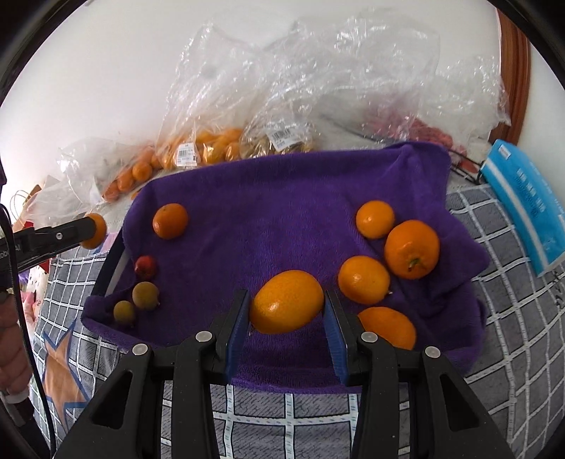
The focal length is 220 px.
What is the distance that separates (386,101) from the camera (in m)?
0.19

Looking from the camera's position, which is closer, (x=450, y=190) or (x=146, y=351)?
(x=146, y=351)

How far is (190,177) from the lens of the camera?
9.46 inches

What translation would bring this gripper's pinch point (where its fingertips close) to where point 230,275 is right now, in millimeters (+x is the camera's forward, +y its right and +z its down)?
(49, -49, -7)

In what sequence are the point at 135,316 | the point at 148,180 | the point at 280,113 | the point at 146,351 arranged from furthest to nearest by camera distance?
the point at 148,180
the point at 280,113
the point at 135,316
the point at 146,351

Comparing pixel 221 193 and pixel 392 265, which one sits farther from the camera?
pixel 221 193

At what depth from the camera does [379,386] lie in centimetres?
5.0

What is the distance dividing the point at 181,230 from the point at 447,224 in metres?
0.25

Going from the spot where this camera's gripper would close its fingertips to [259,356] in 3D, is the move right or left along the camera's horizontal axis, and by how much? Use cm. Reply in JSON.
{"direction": "left", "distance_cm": 2.0}

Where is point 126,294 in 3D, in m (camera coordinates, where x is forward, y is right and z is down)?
(0.177, -0.166, 0.056)

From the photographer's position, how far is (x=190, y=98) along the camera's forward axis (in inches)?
10.07

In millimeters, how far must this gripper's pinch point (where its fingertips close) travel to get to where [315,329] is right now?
33

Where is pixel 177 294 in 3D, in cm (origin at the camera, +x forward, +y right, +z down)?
(17.4, -9.8, 4.8)

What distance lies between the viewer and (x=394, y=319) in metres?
0.10

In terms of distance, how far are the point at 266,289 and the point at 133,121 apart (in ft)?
1.55

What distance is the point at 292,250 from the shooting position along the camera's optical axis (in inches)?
7.21

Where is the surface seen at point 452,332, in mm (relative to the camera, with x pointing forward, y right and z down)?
(102, 108, 60)

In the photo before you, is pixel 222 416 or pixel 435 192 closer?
pixel 222 416

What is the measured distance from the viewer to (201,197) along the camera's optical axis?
0.24 metres

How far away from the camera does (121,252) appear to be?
0.20m

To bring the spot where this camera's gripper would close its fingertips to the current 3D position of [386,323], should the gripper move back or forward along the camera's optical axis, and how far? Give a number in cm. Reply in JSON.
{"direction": "back", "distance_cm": 2.7}

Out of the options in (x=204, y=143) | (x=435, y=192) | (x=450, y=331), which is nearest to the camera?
(x=450, y=331)

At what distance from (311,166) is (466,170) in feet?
0.72

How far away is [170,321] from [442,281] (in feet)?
0.71

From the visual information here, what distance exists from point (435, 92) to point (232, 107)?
32.0 cm

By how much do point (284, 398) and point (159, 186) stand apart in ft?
0.90

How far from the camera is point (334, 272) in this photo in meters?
0.16
